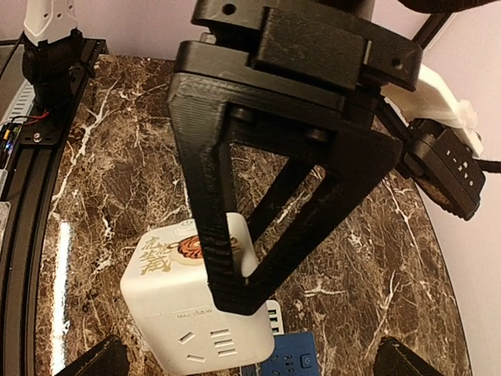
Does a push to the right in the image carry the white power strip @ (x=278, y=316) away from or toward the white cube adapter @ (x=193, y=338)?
away from
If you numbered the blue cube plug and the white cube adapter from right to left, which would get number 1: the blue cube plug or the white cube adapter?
the blue cube plug
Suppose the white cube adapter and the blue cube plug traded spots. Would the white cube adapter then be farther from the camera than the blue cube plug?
yes
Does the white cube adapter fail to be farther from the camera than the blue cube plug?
yes
